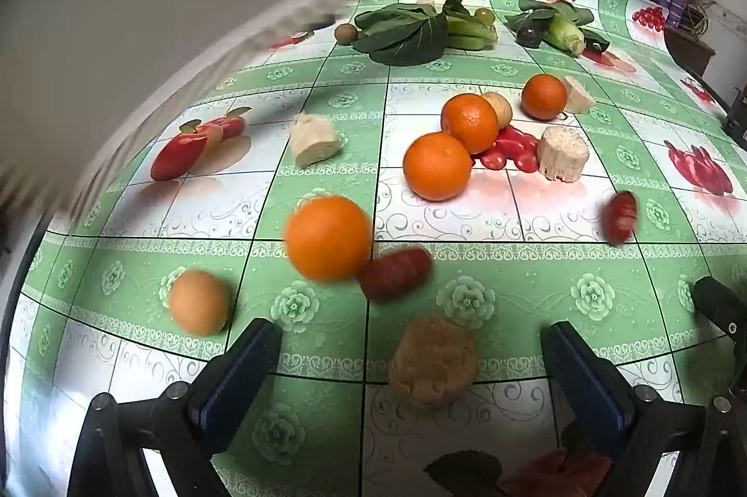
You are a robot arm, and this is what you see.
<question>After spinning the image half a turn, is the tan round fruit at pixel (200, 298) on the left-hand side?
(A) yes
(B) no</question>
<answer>B</answer>
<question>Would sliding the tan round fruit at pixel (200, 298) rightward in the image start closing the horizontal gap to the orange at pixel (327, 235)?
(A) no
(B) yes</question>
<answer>B</answer>
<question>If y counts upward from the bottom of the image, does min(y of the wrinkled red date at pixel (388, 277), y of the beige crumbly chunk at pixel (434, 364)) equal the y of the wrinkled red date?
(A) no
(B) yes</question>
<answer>A</answer>
